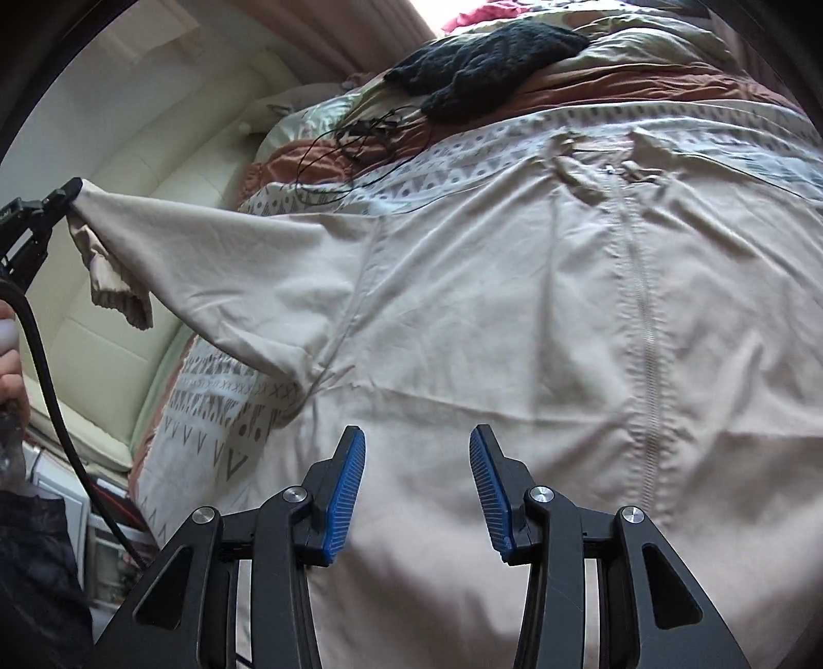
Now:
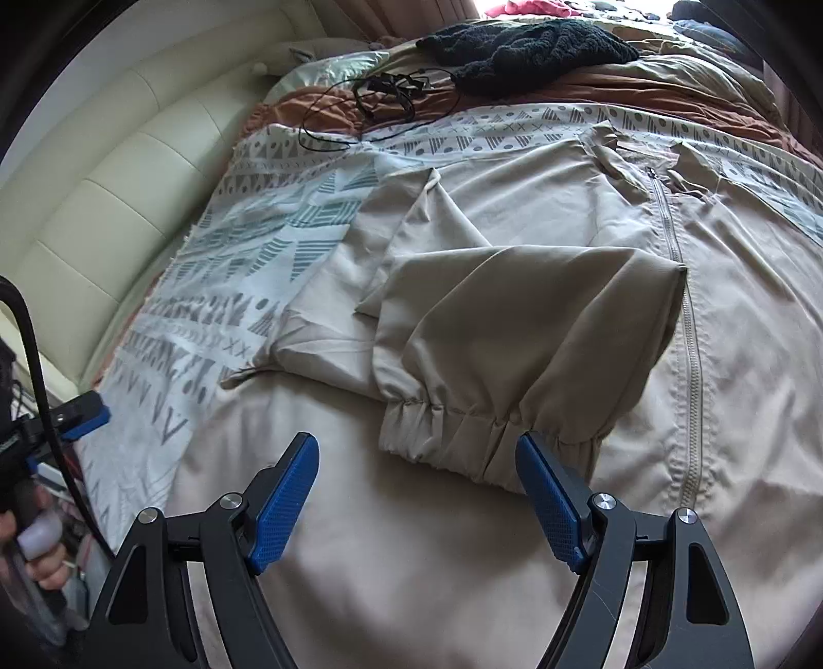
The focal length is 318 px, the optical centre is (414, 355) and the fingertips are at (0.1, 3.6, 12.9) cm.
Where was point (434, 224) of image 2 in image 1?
[426, 262]
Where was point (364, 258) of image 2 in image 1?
[375, 301]
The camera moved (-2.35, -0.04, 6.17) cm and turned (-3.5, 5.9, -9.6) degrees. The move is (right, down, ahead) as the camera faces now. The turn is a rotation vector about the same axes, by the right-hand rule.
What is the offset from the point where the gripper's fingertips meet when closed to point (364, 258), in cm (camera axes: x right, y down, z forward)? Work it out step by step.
Match in image 1: (375, 301)
Lens distortion: too large to triangulate
Estimated depth ≈ 29.4 cm
Right of the camera ≈ -4.8 cm
Down from the camera ≈ -9.4 cm
From the fingertips = (right, down, depth) − fingertips = (-4.8, -9.4, 29.4) − (0.1, 3.6, 12.9) = (-4.9, -13.0, 16.5) cm
Would closing now pinch that exact spot? no
